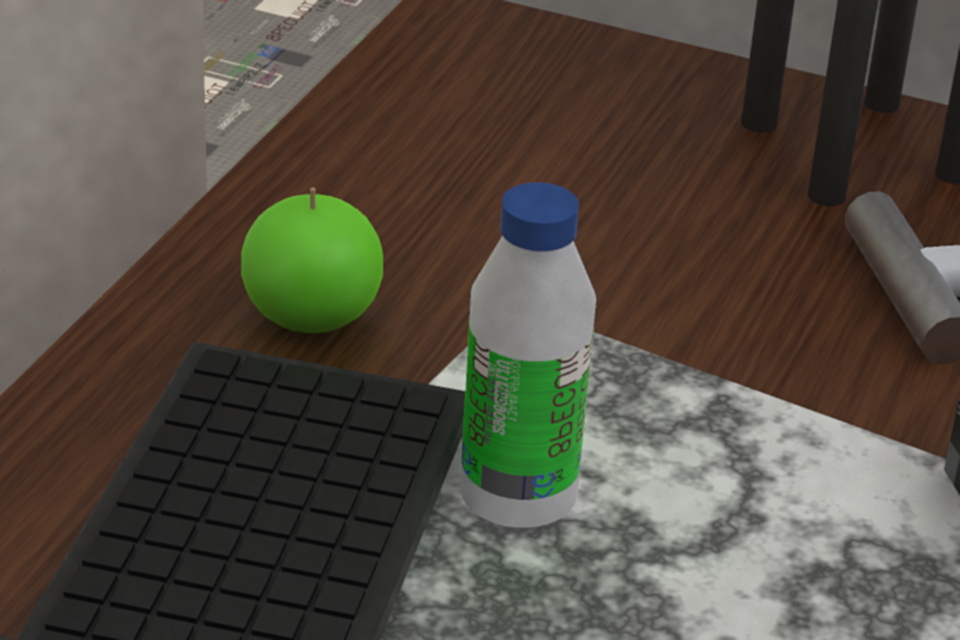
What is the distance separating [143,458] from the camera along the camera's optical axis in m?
0.949

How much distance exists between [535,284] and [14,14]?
0.468m

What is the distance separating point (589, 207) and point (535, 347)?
27.3 cm

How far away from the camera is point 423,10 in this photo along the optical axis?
4.361 ft

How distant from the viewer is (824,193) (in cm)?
116.9

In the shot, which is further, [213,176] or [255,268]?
[213,176]

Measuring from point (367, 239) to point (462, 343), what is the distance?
0.222 feet

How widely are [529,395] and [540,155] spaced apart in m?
0.312

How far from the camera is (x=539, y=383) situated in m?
0.908

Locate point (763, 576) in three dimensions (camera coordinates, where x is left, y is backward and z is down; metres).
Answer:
(-0.116, -0.933, 0.105)

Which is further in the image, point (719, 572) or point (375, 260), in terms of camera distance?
point (375, 260)

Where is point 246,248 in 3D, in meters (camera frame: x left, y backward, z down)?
(0.106, -1.038, -0.033)

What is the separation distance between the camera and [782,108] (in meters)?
1.255

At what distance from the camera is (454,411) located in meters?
0.991

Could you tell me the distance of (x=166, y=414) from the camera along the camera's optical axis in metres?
0.979

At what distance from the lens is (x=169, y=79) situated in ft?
4.697

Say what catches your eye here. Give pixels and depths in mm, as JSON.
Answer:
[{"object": "bottle", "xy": [528, 364], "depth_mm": 902}]

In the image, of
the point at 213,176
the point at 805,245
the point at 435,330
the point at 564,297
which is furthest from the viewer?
the point at 213,176
